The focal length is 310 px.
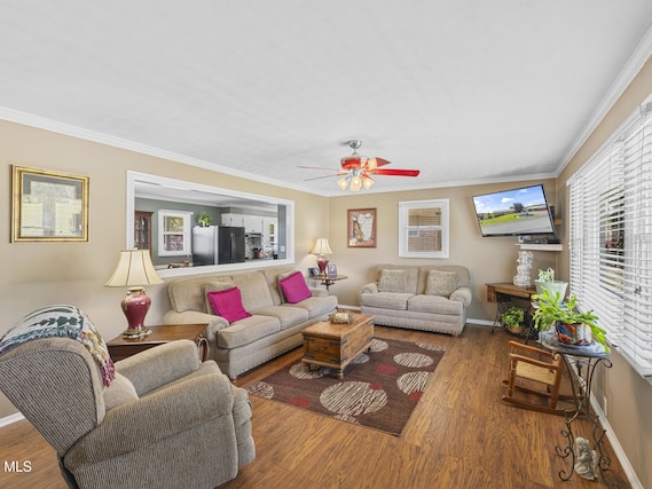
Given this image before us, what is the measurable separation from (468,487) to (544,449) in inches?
28.3

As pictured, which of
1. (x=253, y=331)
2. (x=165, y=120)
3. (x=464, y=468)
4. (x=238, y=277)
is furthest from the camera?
(x=238, y=277)

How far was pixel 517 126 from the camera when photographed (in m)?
2.72

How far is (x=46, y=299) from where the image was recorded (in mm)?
2732

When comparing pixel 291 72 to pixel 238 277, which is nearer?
pixel 291 72

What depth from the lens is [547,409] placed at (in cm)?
245

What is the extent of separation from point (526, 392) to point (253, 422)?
7.80 ft

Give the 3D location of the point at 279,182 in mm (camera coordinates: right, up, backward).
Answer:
(-761, 1017, -5199)

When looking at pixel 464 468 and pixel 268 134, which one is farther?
pixel 268 134

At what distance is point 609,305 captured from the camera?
2.12 meters

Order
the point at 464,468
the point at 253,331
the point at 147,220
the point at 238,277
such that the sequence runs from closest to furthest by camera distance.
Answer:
the point at 464,468
the point at 253,331
the point at 238,277
the point at 147,220

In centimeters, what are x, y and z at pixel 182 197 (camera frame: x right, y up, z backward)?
(-276, 91, -620)

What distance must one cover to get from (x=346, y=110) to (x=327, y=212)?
4144 millimetres

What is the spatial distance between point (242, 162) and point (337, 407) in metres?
3.02

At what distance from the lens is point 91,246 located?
299cm

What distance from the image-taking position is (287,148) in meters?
3.41

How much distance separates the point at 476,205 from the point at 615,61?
10.4 feet

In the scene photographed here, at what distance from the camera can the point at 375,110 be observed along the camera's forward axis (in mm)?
2414

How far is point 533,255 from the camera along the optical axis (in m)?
4.59

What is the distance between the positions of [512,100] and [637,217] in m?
1.11

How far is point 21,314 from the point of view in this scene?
2602mm

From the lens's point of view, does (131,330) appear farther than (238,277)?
No

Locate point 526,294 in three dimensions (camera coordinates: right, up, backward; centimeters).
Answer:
(268, -67, -408)
